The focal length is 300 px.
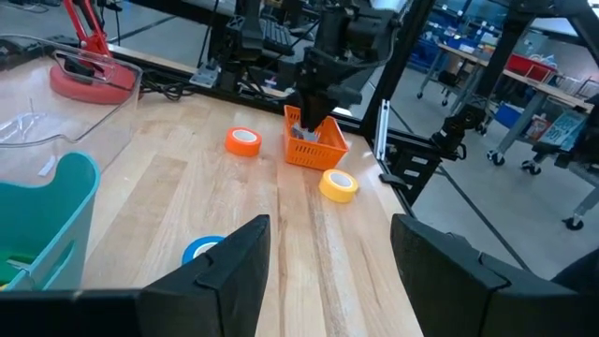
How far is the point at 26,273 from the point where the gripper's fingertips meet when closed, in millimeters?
147

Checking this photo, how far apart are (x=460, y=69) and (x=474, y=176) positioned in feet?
6.857

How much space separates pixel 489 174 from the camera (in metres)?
3.209

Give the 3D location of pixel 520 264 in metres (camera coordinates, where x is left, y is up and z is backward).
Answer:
(-1.446, -0.615, -1.980)

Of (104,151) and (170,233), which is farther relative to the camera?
(104,151)

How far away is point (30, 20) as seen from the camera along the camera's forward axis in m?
2.957

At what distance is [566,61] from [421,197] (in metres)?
2.580

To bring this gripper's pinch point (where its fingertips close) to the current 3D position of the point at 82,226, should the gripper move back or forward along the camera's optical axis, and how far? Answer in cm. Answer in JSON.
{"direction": "forward", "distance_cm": 8.4}

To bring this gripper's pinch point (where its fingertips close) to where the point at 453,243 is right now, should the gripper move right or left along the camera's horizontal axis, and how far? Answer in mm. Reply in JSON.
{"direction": "right", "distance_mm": 30}

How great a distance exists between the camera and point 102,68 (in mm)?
529

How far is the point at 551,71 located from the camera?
3.301m

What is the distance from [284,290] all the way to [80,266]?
0.184 m

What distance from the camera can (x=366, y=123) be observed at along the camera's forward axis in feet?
2.491

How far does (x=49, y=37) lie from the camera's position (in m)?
0.628

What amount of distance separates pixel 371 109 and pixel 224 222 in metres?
0.504

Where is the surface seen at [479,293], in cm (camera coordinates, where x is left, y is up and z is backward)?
(-3.6, -2.5, -6.1)

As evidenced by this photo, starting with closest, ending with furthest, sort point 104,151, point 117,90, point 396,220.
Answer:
point 396,220 → point 104,151 → point 117,90

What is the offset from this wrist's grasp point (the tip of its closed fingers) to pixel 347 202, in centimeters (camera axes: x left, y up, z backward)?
(-6.4, -3.2, -38.6)

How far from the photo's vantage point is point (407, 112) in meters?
3.727

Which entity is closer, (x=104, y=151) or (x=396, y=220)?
(x=396, y=220)

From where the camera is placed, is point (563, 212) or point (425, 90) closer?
point (563, 212)

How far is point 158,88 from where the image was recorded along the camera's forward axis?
59.2 cm

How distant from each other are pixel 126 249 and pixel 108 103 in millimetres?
335

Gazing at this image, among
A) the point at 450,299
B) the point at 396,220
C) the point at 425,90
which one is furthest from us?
the point at 425,90

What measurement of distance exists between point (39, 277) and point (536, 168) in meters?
4.488

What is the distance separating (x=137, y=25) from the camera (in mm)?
3243

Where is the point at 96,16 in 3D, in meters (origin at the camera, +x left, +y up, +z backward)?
(0.356, 0.269, -0.520)
